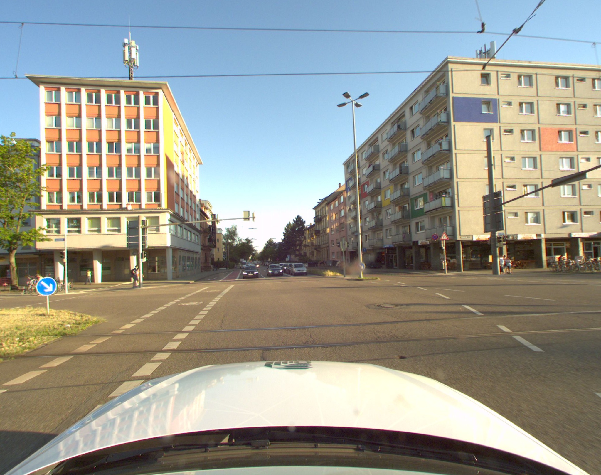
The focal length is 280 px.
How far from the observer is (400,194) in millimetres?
36683

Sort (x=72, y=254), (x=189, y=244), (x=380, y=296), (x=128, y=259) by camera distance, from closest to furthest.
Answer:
1. (x=380, y=296)
2. (x=128, y=259)
3. (x=72, y=254)
4. (x=189, y=244)

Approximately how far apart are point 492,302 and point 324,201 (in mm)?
65136

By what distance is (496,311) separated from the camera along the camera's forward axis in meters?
7.11

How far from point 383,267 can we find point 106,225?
36.0 meters

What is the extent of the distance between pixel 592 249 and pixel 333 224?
41.5 m

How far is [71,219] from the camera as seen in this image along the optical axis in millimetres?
33454

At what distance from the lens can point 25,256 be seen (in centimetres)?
3427

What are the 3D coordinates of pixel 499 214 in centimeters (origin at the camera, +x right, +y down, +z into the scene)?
(1635, -184, 2478)

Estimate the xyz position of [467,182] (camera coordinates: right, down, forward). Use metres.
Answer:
(16.31, -5.26, 29.41)

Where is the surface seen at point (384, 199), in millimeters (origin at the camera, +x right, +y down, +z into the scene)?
(11998, -5374, 42566)

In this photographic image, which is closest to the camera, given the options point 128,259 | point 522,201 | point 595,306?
point 595,306

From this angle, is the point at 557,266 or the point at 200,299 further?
the point at 557,266

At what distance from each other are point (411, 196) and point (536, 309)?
30.4m

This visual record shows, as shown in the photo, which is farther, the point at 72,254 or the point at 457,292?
the point at 72,254

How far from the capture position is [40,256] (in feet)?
114

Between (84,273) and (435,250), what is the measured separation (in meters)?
39.4

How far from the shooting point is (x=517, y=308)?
7.38 metres

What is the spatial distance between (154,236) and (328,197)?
4828 cm

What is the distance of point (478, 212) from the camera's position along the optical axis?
29400 mm

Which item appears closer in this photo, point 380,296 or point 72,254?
point 380,296

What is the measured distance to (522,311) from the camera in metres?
7.09

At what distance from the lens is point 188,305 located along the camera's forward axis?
9.34 metres
